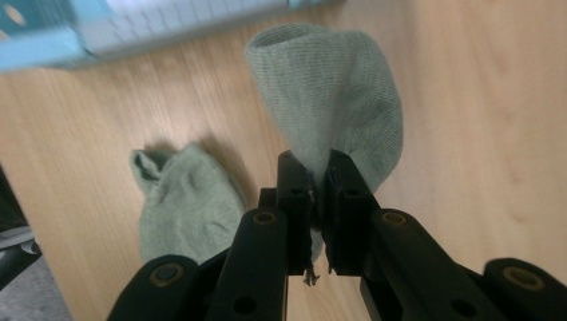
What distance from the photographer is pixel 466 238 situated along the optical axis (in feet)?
0.728

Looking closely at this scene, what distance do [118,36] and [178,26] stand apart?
2.2 cm

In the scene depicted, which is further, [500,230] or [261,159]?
[500,230]

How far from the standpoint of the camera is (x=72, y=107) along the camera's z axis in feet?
0.597

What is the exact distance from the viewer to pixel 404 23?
0.615ft

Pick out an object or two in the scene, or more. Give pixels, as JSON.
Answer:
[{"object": "grey-green sock", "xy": [334, 94]}]

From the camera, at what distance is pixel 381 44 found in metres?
0.189

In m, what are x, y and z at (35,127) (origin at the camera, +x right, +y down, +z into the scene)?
(-0.157, -0.021, 0.183)

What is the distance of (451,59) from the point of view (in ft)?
0.638

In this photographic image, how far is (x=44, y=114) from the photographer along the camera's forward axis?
182 millimetres

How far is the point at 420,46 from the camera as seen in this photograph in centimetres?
19.1

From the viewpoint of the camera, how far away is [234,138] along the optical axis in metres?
0.193

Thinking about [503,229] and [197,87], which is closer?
[197,87]

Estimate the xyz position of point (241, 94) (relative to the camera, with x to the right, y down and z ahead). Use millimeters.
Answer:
(-27, -43, 188)

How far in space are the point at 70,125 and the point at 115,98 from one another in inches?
1.35

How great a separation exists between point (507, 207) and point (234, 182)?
0.206m

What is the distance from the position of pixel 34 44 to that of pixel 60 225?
0.466ft
